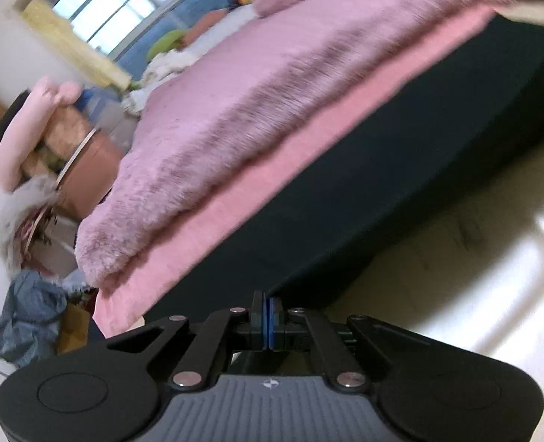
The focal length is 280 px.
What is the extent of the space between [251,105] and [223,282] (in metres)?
0.292

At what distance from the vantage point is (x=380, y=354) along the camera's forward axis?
0.223 feet

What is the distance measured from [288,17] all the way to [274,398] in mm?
1347

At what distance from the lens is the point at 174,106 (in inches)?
42.60

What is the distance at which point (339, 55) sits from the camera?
42.5cm

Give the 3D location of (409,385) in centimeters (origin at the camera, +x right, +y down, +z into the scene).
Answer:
(3.3, 3.9, 5.1)

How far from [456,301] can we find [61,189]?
2.056 meters

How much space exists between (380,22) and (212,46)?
5.774 ft

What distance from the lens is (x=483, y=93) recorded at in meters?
0.264

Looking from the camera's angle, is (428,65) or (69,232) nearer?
(428,65)

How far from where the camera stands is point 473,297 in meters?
0.179

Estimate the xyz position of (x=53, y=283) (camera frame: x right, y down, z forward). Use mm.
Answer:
(-1068, 294, 1014)

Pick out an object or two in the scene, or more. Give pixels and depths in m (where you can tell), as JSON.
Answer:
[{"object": "pink furry blanket", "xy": [269, 105], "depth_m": 0.441}, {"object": "grey bag", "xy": [30, 319]}, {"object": "brown tub", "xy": [90, 177], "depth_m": 1.548}]

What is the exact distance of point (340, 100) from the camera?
0.445 meters

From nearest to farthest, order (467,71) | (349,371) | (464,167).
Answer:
1. (349,371)
2. (464,167)
3. (467,71)

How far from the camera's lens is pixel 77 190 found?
153.7 centimetres

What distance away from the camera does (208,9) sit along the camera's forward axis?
6.831 feet

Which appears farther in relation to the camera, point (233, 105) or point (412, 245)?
point (233, 105)
